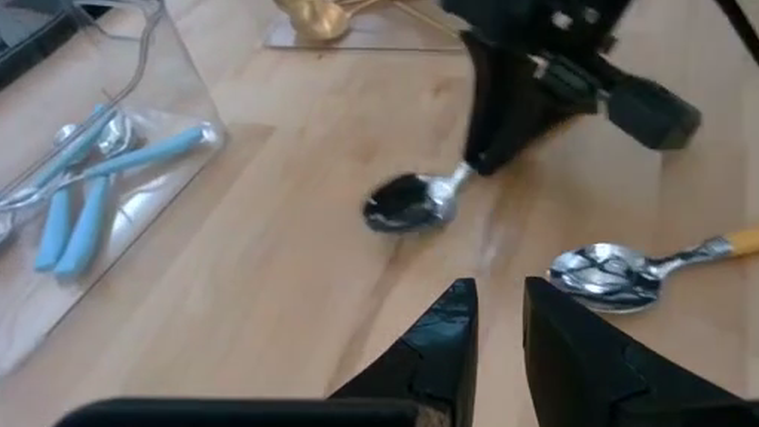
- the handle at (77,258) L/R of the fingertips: left
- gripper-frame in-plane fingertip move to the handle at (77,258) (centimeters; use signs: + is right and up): [-25.3, -7.6]
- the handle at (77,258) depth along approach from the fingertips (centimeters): 18.8
